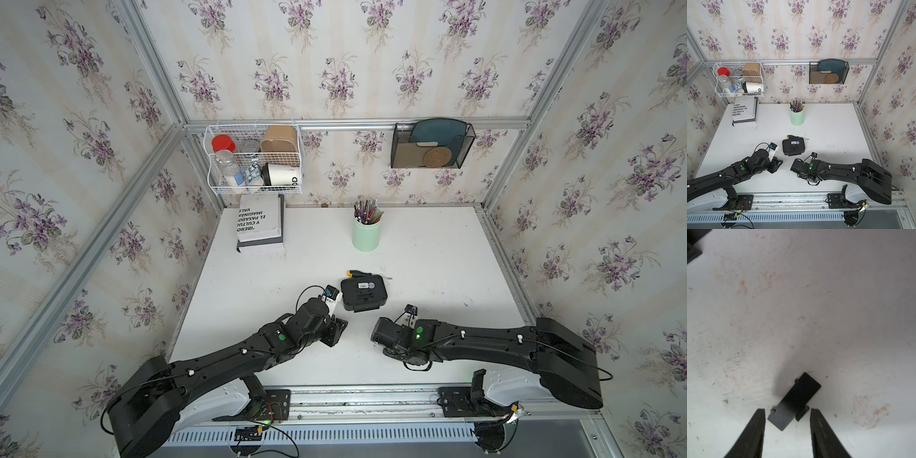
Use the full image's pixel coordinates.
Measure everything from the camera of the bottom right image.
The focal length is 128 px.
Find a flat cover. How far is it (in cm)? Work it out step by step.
Position in the image: (799, 393)
Edge pixels: (776, 426), (814, 379)
Apparent size = √((814 − 776)² + (426 − 379)²) = 60 px
Actual size ≈ 5.5 cm
Distance = focal length × actual size / apparent size = 128 × 5.5 / 60 = 11.7 cm
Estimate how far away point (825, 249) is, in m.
0.09
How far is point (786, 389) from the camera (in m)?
0.11
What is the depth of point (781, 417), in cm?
11.5
